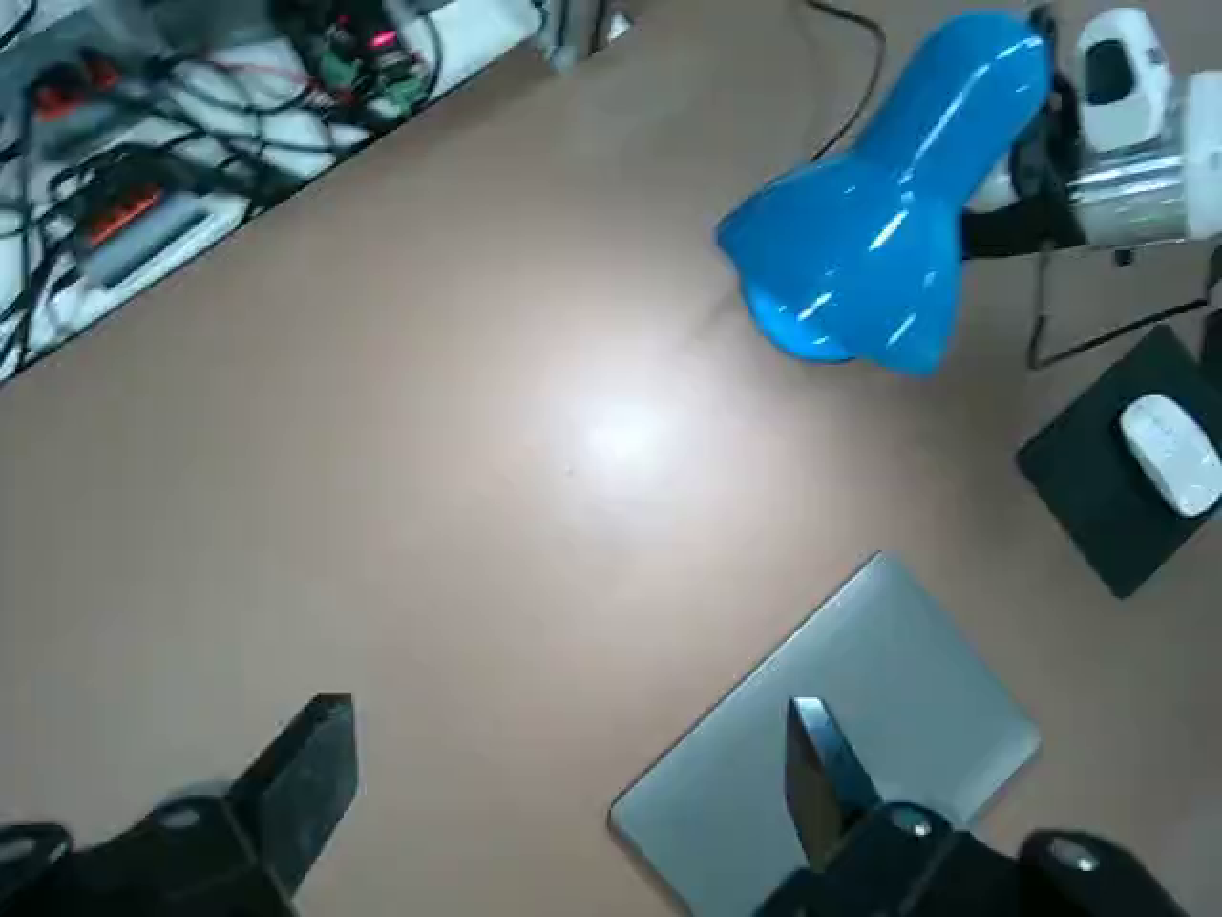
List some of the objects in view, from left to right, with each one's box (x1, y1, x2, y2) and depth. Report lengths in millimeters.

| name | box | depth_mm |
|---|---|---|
| silver laptop | [609, 554, 1041, 917] | 593 |
| blue desk lamp | [718, 13, 1052, 373] | 273 |
| black mouse pad | [1018, 327, 1222, 598] | 639 |
| white computer mouse | [1121, 394, 1222, 518] | 635 |

